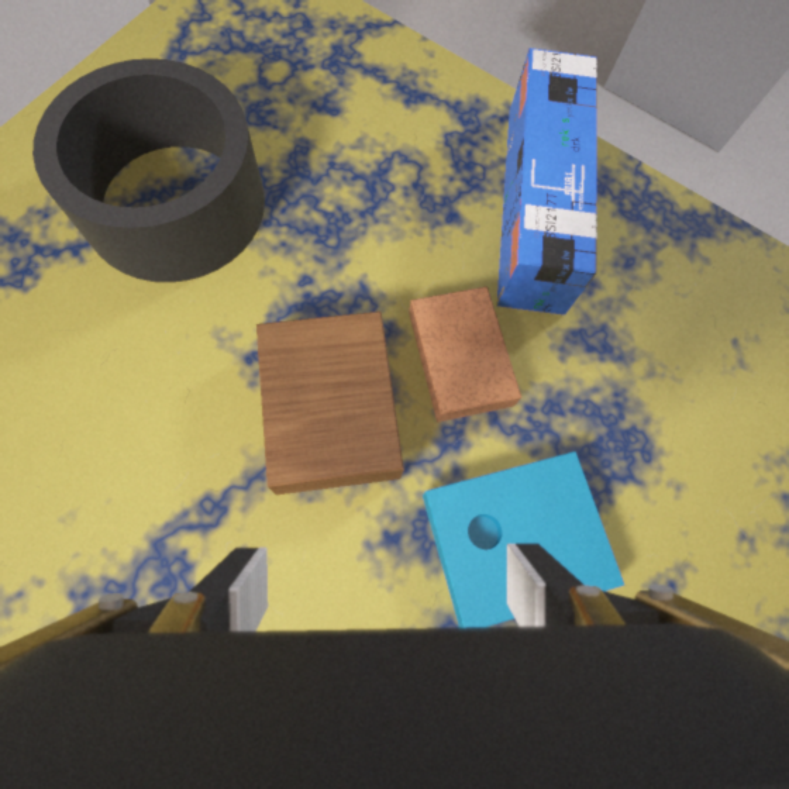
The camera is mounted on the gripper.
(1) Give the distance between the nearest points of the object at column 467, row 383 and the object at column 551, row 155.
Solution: 0.7 cm.
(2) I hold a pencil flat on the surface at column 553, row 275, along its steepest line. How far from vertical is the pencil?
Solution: 1°.
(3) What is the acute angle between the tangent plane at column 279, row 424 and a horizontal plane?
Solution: 0°.
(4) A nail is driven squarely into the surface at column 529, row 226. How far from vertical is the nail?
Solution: 1°.
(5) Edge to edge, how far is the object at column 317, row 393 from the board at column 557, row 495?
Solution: 1.3 cm.
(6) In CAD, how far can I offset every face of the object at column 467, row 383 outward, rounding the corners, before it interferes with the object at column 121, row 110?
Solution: 9.3 cm.
